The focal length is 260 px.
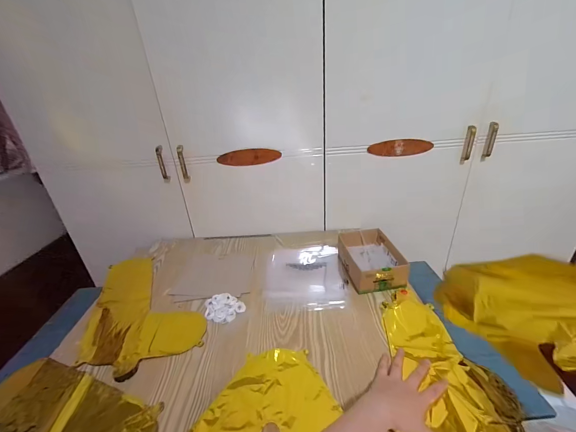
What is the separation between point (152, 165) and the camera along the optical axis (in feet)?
3.312

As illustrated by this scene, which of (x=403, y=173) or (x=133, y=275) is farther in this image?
(x=403, y=173)

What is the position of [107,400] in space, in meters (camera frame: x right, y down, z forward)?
(-0.312, 0.319, 0.453)

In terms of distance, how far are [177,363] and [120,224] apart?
1.877 ft

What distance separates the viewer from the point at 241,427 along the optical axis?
405mm

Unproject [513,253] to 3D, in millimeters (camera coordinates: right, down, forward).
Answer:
(869, 144, 1013)

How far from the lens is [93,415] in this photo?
432 mm

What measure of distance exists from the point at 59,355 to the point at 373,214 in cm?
93.1

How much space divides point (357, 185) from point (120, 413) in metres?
0.829

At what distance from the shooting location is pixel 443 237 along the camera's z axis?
0.957 meters

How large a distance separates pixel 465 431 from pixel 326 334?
24.9cm

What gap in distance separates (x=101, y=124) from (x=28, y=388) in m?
0.764

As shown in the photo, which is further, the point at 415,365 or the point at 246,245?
the point at 246,245

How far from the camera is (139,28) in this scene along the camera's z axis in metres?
0.677

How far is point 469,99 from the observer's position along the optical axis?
2.522ft

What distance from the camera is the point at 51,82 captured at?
770 mm

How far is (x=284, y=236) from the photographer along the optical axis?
0.908 m

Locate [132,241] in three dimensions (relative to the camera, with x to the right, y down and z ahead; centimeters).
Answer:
(-54.1, 8.8, 91.6)

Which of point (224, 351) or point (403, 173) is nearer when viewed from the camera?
point (224, 351)

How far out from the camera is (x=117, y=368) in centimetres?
49.4

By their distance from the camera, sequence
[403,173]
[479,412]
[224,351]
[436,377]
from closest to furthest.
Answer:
[479,412], [436,377], [224,351], [403,173]

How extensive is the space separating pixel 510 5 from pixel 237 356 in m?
1.023

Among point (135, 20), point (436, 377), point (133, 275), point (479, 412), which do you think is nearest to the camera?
point (479, 412)
